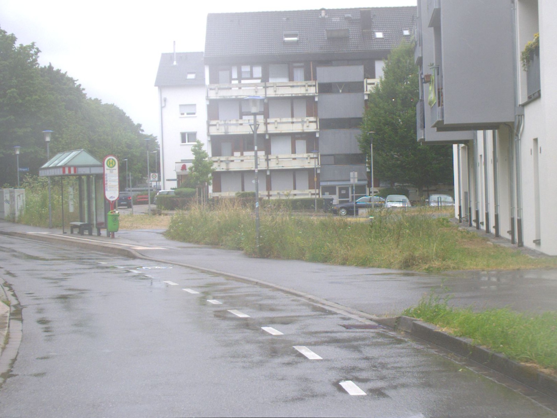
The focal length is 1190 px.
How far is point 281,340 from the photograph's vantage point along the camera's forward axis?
41.6ft

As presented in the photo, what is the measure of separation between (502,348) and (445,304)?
9.00ft

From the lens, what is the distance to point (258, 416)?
8.29 meters

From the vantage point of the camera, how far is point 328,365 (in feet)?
34.9

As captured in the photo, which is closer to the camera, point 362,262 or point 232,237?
point 362,262

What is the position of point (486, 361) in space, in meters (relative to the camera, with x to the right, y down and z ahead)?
(1.83, 1.33, 10.54)

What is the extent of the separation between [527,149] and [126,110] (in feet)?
88.3

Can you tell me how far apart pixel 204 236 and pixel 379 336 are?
2668 cm

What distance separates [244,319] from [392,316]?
6.01 ft

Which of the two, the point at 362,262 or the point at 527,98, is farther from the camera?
the point at 527,98

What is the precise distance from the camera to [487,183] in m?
42.0

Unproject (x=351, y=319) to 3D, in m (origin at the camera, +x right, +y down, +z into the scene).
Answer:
(0.88, 1.33, 14.54)

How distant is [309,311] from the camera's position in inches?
608

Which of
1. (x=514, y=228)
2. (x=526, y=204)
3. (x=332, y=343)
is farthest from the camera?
(x=514, y=228)

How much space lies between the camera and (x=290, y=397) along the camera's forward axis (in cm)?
899

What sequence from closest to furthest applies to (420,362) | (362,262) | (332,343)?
1. (420,362)
2. (332,343)
3. (362,262)

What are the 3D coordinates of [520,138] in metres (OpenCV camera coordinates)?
(6.37, -1.85, 31.54)

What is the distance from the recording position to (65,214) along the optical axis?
5210 centimetres

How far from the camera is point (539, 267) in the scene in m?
23.0

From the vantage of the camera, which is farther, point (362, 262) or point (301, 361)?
point (362, 262)

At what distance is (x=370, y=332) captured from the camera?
13.5 m

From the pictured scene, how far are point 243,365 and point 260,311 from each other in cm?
488

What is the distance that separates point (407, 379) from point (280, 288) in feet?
32.6
